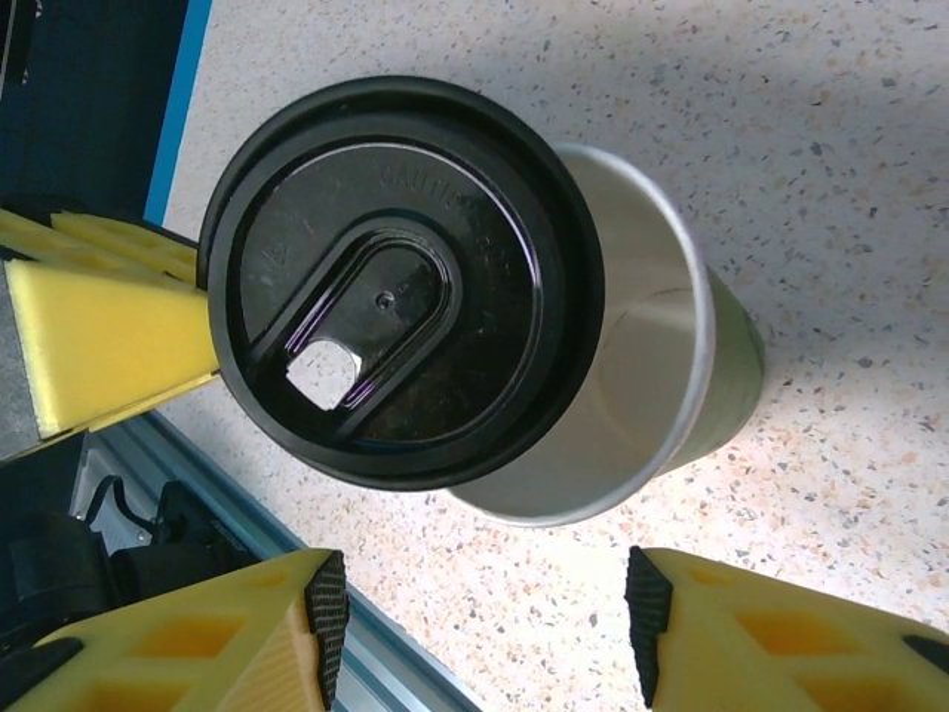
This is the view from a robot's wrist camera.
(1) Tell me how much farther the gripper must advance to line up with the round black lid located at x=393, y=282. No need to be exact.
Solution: ~4 cm.
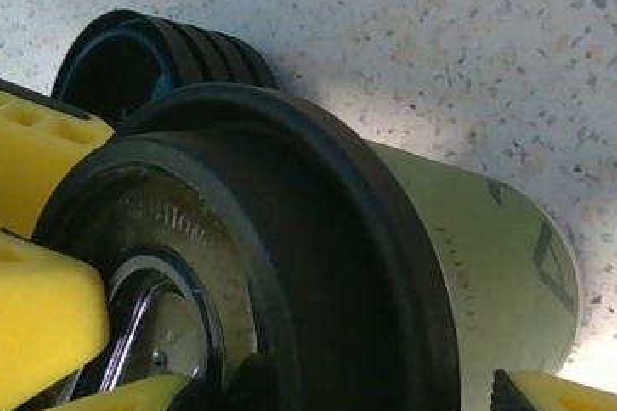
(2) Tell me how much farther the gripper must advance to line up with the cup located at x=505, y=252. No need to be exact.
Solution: ~4 cm.
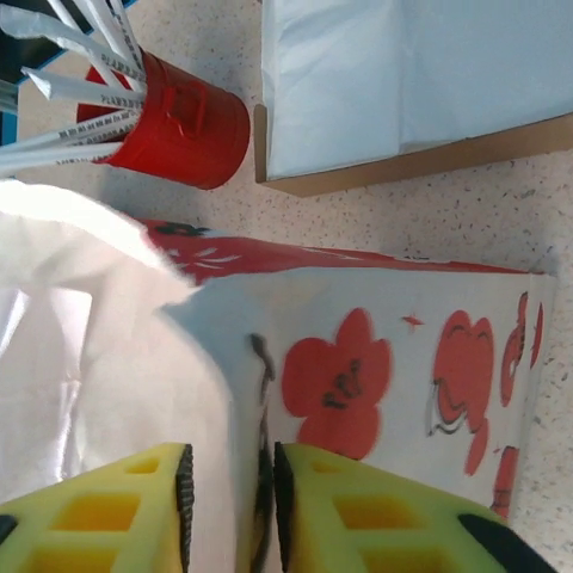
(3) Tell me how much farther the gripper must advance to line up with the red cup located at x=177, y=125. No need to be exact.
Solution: ~30 cm.
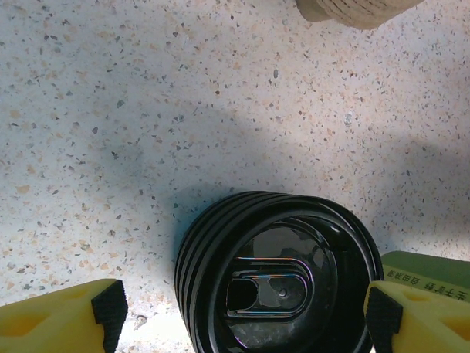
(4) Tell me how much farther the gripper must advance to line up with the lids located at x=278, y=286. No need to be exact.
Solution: ~3 cm.
